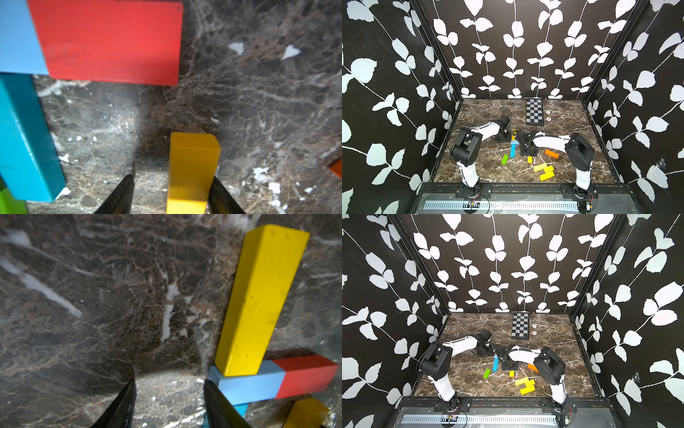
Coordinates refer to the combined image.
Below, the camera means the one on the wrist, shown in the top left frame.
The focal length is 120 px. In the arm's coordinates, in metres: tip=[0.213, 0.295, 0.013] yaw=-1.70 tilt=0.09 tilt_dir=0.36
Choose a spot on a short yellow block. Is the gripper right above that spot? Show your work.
Short yellow block: at (192, 162)
Spot straight below the gripper: (170, 177)
Error right in the picture ≈ 0.013 m
Error up in the picture ≈ 0.029 m
Picture right, in the arm's axes = (cos(yaw), sin(yaw)) = (cos(-1.70), sin(-1.70)) = (-0.129, -0.992)
Picture up, in the arm's axes = (-sin(yaw), cos(yaw)) = (0.992, -0.129)
Move = error right * picture right + error up * picture up = 0.013 * (-0.129, -0.992) + 0.029 * (0.992, -0.129) = (0.027, -0.017) m
Goal = tip + move = (0.213, 0.295) + (0.027, -0.017) = (0.240, 0.278) m
Length of the move = sqrt(0.027^2 + (-0.017)^2) = 0.032 m
Lined up (within 0.02 m)? 0.032 >= 0.02, so no
